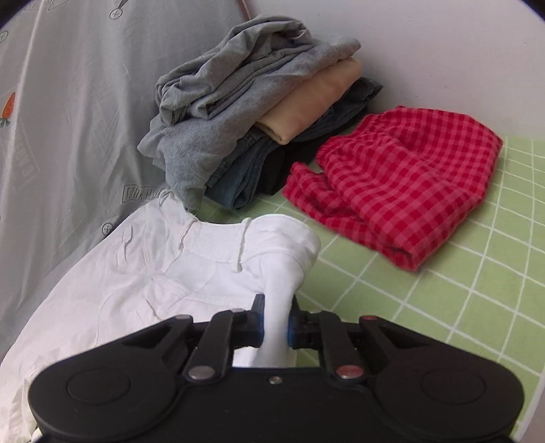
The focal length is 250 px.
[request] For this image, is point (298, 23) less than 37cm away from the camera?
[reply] yes
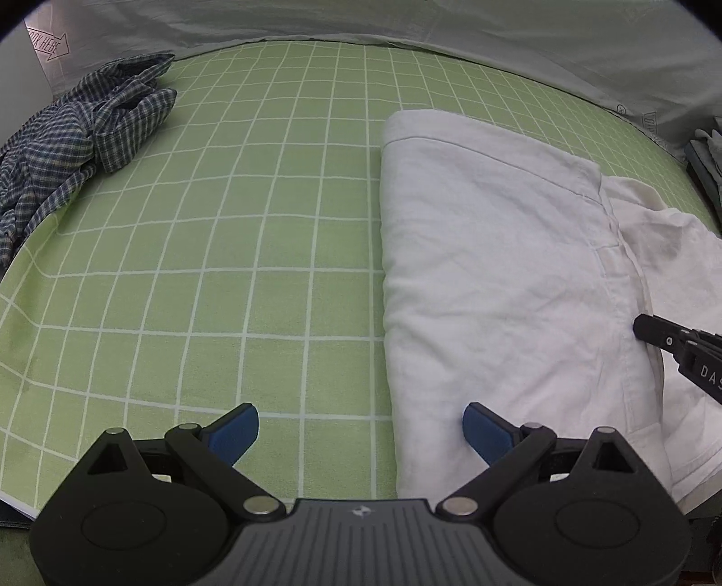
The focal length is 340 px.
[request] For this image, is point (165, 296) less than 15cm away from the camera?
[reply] no
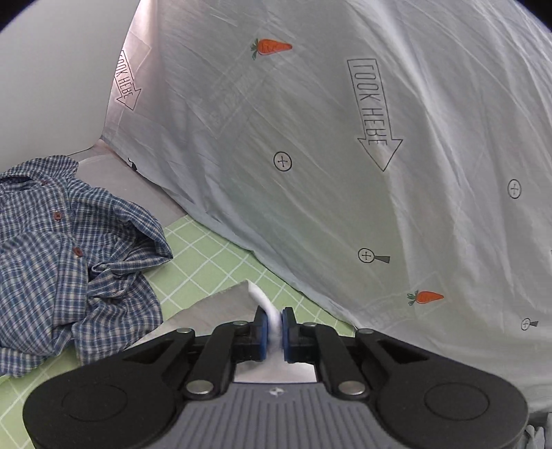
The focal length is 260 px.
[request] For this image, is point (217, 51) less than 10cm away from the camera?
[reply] no
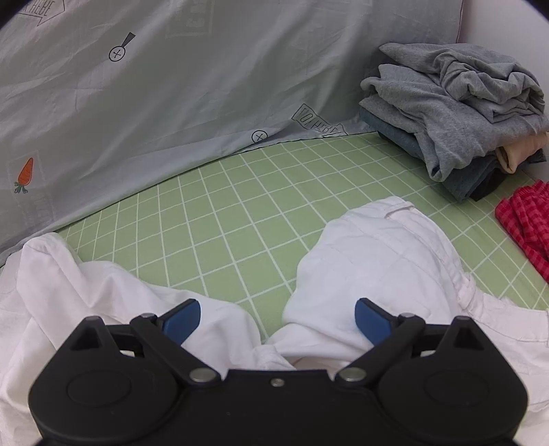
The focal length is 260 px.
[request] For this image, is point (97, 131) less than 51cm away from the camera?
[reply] yes
